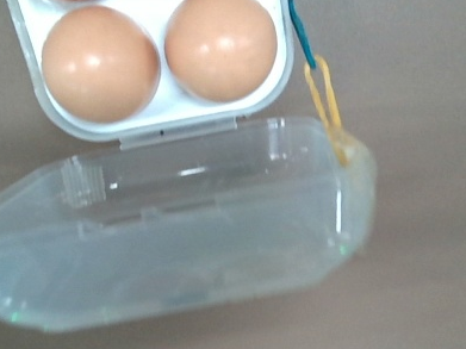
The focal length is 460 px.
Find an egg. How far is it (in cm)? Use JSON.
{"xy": [99, 56], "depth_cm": 15.7}
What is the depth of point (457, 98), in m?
0.222
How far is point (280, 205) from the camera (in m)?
0.123
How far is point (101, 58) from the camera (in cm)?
15.7
